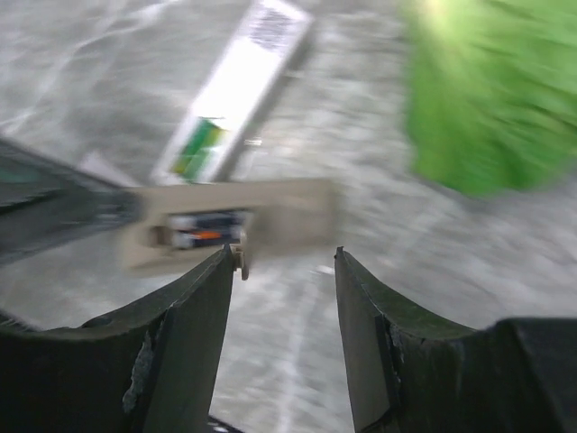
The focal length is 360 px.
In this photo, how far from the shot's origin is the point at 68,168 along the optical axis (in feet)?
0.57

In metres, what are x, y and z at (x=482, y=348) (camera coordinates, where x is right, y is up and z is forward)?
(0.021, -0.015, 0.039)

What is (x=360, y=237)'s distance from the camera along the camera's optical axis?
249 mm

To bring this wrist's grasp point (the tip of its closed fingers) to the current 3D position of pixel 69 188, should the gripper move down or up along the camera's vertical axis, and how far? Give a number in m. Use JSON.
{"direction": "up", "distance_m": 0.031}

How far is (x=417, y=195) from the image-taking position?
244 mm

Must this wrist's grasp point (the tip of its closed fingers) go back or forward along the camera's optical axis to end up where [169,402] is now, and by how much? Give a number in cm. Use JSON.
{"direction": "back", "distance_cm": 7.1}

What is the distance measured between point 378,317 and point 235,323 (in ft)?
0.64

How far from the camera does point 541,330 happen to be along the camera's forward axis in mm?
34

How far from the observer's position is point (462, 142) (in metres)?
0.19

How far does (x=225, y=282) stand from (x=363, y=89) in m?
0.18

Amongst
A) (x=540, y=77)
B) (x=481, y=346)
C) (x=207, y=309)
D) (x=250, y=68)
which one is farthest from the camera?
(x=250, y=68)

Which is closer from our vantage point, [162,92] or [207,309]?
[207,309]

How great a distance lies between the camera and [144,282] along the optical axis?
0.27 m

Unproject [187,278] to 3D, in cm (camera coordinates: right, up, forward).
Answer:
(-3.4, -2.0, 11.1)

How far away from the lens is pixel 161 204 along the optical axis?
19.4cm

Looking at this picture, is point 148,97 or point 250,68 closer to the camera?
point 250,68

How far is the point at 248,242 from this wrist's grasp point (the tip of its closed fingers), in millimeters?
71

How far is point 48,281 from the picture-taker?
276 millimetres

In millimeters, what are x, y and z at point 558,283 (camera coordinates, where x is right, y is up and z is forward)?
(175, -46, 233)

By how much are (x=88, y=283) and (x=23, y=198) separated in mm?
128

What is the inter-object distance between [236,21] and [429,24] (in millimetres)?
146

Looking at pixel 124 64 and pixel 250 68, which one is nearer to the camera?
pixel 250 68

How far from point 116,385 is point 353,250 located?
204 mm

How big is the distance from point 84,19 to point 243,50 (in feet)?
0.47

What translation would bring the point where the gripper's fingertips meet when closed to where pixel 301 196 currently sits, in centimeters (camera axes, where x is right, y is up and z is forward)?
(1.0, 3.0, 8.0)

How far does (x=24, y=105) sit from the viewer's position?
0.28 meters

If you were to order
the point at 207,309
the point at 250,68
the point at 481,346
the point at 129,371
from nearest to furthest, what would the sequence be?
the point at 481,346 → the point at 129,371 → the point at 207,309 → the point at 250,68
